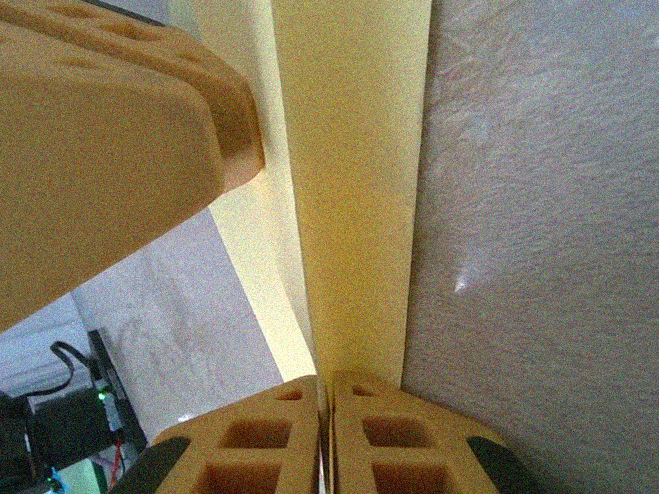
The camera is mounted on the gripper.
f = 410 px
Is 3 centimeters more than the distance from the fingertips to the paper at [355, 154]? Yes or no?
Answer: No.
